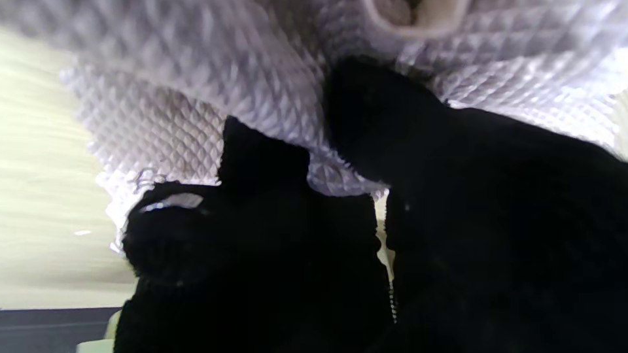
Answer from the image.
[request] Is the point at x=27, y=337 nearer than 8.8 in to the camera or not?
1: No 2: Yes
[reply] 1: No
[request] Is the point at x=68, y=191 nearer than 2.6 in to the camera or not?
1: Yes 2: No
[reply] 2: No
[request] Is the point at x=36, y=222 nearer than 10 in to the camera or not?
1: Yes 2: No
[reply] 1: Yes
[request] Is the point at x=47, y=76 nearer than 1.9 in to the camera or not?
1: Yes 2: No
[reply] 2: No
